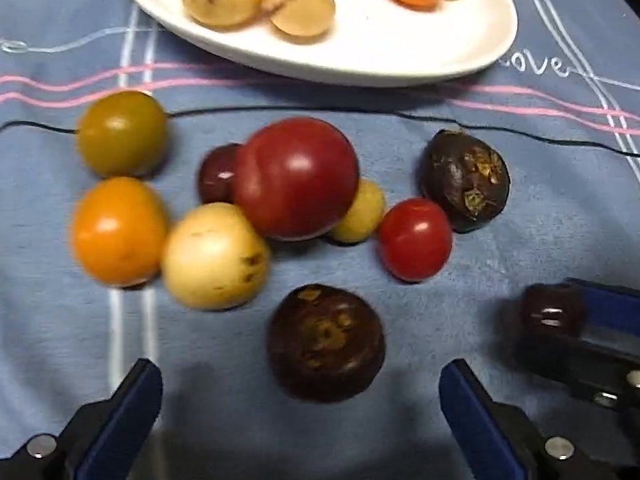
If someone blew on the mangosteen from the side facing the middle of the photo, which way would it drift in the image, right or left?
right

Starting at the large red fruit located at (296, 179) in the picture, which horizontal direction leads toward the small red tomato located at (415, 239), right or left?
right

Shove the yellow fruit located at (216, 256) away from the mangosteen: does it go left or right in this picture?
left

Using screen coordinates where y increases downward, is the dy needed to move a cursor from the yellow fruit located at (216, 256) to the large red fruit located at (296, 179) positive or negative?
negative

Moving a pointer rightward across the image, is the small red tomato located at (415, 239) reached after the yellow fruit located at (216, 256)?
yes

